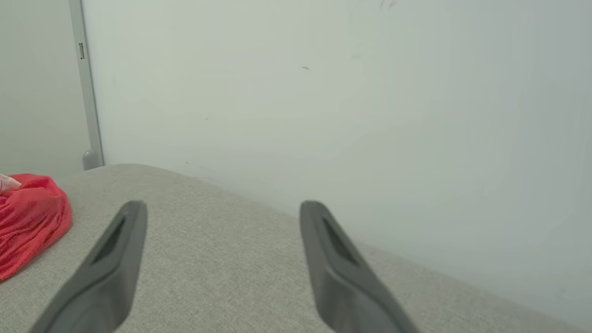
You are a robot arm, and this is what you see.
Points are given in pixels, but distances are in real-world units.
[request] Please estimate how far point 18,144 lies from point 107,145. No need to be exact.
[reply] roughly 22 cm
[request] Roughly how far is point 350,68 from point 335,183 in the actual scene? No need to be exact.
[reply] Straight line: 17 cm.
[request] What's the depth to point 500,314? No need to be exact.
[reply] Close to 37 cm.
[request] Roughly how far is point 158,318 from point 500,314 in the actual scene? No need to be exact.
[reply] About 30 cm.
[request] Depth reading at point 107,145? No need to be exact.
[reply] Maybe 95 cm.
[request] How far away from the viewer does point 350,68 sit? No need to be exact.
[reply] Approximately 57 cm.
